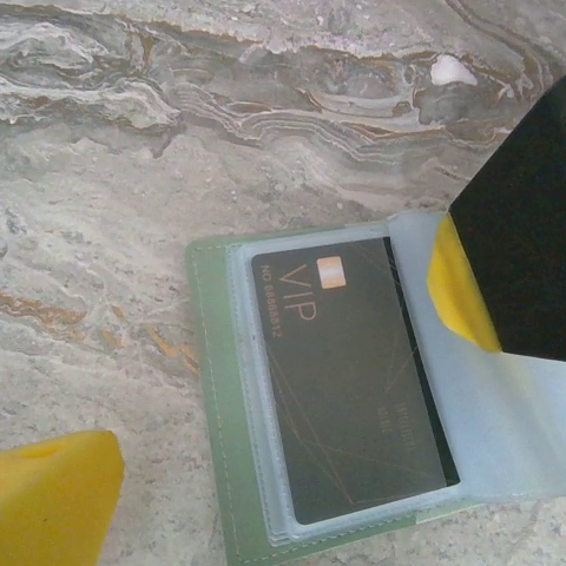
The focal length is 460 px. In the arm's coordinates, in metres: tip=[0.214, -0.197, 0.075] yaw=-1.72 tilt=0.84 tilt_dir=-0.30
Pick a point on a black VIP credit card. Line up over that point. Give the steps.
Black VIP credit card: pixel (363, 441)
Where the gripper would land: (319, 461)
Offset right in the picture ≈ 0.014 m
Offset up in the picture ≈ 0.006 m
Picture right, in the arm's axes = (cos(yaw), sin(yaw)) = (cos(-1.72), sin(-1.72)) = (-0.149, -0.989)
Picture up, in the arm's axes = (-sin(yaw), cos(yaw)) = (0.989, -0.149)
Move = offset right × picture right + offset up × picture up = 0.014 × (-0.149, -0.989) + 0.006 × (0.989, -0.149) = (0.004, -0.015) m
Goal = tip + move = (0.214, -0.197) + (0.004, -0.015) = (0.218, -0.212) m
Distance to move = √(0.004² + (-0.015)²) = 0.016 m
Lined up before the move (within 0.02 m)? 0.016 < 0.02, so yes
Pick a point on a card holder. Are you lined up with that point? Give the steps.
Card holder: pixel (513, 412)
Where the gripper would land: (319, 461)
Offset right in the picture ≈ 0.066 m
Offset up in the picture ≈ 0.015 m
Picture right, in the arm's axes = (cos(yaw), sin(yaw)) = (cos(-1.72), sin(-1.72)) = (-0.149, -0.989)
Picture up, in the arm's axes = (-sin(yaw), cos(yaw)) = (0.989, -0.149)
Move = offset right × picture right + offset up × picture up = 0.066 × (-0.149, -0.989) + 0.015 × (0.989, -0.149) = (0.005, -0.068) m
Goal = tip + move = (0.214, -0.197) + (0.005, -0.068) = (0.219, -0.265) m
Distance to move = √(0.005² + (-0.068)²) = 0.068 m
Lined up (within 0.02 m)? 0.068 ≥ 0.02, so no
